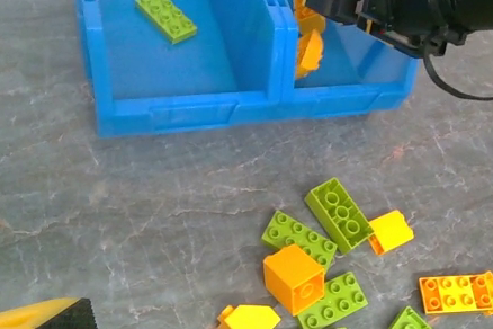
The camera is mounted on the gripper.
To put the lime green lego at [159, 9] where the small green brick at [344, 299] is, should it go right or left in the photo?
(A) right (B) left
=> A
is the small green brick at [344, 299] down or up from the lime green lego at [159, 9] in the photo? pick one
(A) up (B) down
=> B
